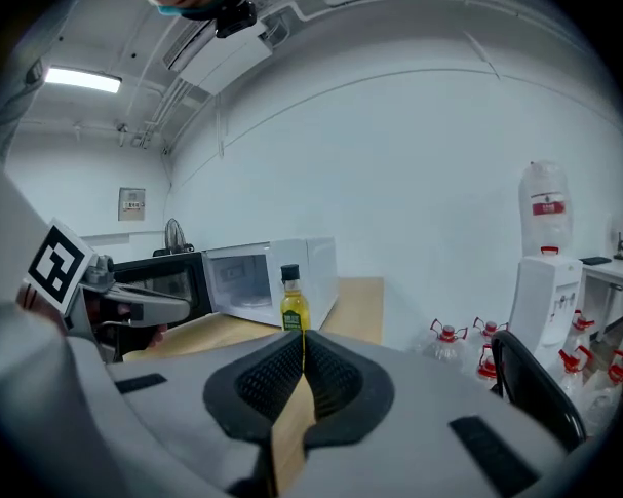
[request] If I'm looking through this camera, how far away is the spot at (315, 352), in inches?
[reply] around 3.6 inches
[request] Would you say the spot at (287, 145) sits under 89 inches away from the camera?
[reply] yes
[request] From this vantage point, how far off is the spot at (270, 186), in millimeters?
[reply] around 1134 millimeters
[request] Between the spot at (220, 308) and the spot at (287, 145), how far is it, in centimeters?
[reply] around 115.3 centimeters
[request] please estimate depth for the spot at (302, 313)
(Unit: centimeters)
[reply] around 26.3 centimeters
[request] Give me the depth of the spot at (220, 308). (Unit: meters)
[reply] around 0.498 meters
